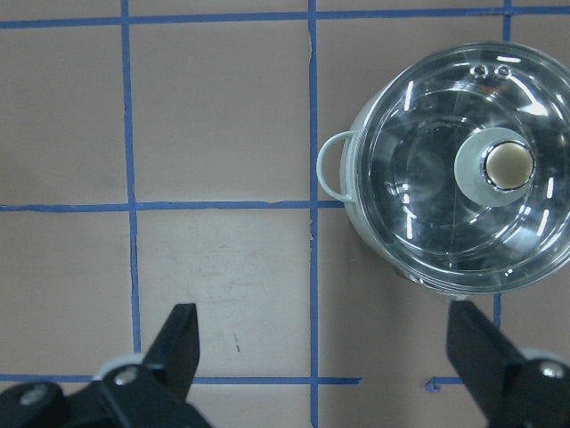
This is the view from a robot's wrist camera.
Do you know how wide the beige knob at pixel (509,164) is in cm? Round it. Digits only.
4
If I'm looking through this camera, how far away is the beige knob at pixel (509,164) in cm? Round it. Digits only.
33
